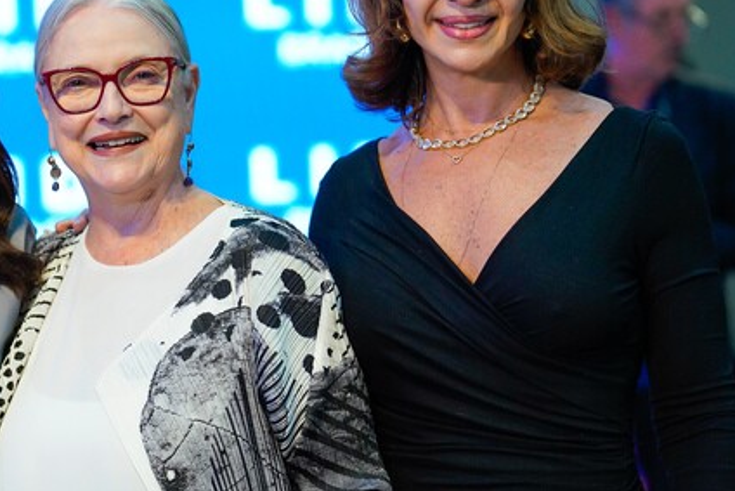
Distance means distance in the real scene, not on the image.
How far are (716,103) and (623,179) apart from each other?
2.44m

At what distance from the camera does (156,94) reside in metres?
1.90

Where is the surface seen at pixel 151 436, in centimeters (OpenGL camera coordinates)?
(-22, -20, -179)

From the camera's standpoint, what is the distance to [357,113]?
5.68 m

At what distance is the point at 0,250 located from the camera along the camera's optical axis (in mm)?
2063

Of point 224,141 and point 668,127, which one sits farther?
point 224,141

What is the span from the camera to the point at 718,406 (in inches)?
77.9

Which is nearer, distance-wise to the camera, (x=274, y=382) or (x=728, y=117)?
(x=274, y=382)

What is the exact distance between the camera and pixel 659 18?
4201mm

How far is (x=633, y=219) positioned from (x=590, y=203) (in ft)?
0.16

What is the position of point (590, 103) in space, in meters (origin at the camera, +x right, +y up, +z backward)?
(0.25, 0.16, -2.07)

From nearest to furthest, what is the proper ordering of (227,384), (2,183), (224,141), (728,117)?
(227,384) < (2,183) < (728,117) < (224,141)

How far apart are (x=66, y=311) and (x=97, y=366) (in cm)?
12

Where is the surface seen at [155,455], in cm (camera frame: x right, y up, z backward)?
(-22, -21, -178)

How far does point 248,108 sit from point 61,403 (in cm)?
391

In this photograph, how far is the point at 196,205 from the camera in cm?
195

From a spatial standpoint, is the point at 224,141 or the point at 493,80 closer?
the point at 493,80

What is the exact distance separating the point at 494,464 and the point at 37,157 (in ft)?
13.1

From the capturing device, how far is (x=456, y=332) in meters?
1.94

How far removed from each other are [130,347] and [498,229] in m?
0.43

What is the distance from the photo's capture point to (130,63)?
1890 mm

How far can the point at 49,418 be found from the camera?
1847mm

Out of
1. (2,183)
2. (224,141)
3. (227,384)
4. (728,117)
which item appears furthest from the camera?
(224,141)
